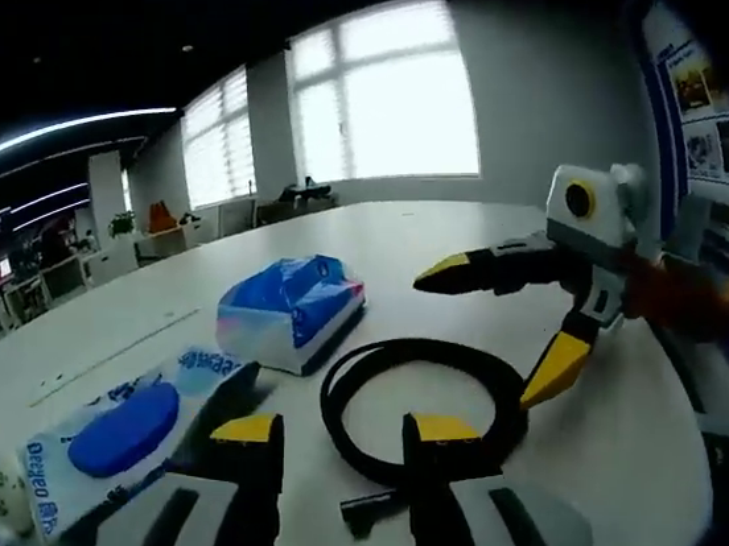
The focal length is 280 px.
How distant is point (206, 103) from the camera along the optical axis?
3122 mm

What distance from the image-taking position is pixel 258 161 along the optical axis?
9.544 ft

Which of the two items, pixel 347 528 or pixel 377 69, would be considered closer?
pixel 347 528

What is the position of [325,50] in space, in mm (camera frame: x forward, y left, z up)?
(2109, 344, 2209)

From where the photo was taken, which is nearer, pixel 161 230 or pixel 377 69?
pixel 377 69

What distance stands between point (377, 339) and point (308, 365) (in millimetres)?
68

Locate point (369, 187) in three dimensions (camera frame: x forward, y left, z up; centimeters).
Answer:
(235.0, -4.4, 73.4)

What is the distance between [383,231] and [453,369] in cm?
59.1

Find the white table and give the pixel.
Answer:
(620, 414)

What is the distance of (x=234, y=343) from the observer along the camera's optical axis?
0.727 ft

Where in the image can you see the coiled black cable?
[421,406]

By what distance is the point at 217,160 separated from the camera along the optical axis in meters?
3.300

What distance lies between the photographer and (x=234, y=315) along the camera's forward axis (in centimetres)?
22.1

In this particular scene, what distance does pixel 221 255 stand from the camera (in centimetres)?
68.6

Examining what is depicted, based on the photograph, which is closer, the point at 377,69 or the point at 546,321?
the point at 546,321

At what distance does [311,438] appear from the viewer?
145 mm

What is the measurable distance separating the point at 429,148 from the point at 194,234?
265.1 centimetres

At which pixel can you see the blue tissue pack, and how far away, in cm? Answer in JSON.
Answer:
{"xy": [288, 314], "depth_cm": 20.1}

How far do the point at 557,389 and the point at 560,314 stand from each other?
196mm

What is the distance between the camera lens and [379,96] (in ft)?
6.746
